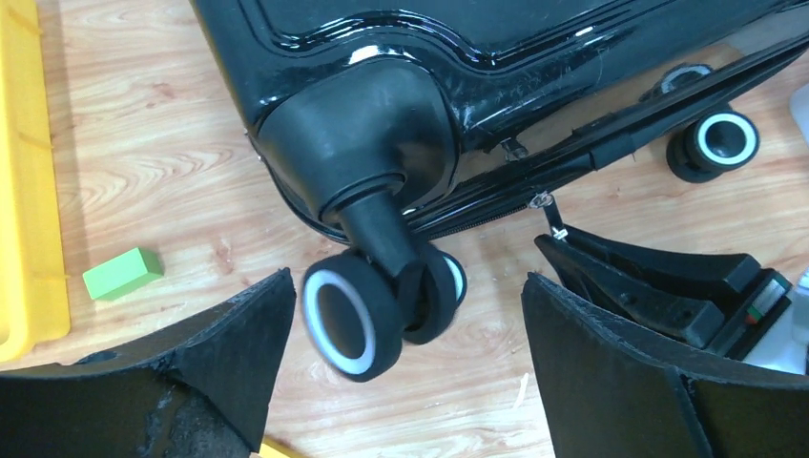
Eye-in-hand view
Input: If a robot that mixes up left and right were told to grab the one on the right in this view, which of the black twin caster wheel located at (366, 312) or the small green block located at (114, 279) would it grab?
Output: the small green block
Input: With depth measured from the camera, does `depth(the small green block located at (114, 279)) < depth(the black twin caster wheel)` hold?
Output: no
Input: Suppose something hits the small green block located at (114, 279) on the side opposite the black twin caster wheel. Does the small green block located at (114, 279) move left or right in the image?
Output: right
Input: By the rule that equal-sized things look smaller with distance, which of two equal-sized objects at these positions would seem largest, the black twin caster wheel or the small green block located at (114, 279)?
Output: the black twin caster wheel
